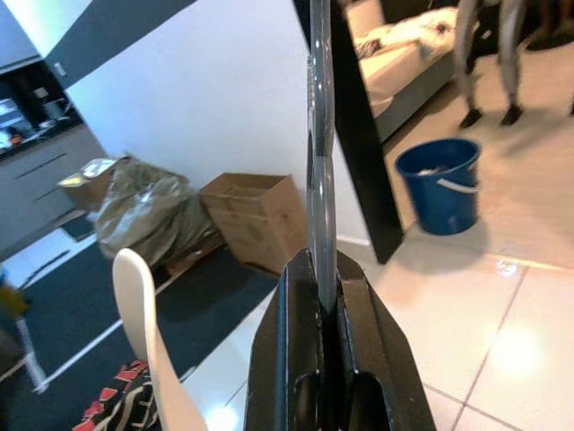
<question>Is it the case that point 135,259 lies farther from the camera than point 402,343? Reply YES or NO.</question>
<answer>YES</answer>
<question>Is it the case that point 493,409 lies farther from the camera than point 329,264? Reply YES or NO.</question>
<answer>YES</answer>
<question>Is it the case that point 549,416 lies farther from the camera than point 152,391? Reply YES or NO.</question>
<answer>YES</answer>
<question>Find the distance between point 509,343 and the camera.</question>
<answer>90.2 cm</answer>
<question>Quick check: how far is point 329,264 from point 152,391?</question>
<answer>43.2 cm</answer>
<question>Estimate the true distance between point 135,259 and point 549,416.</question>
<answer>88.4 cm</answer>
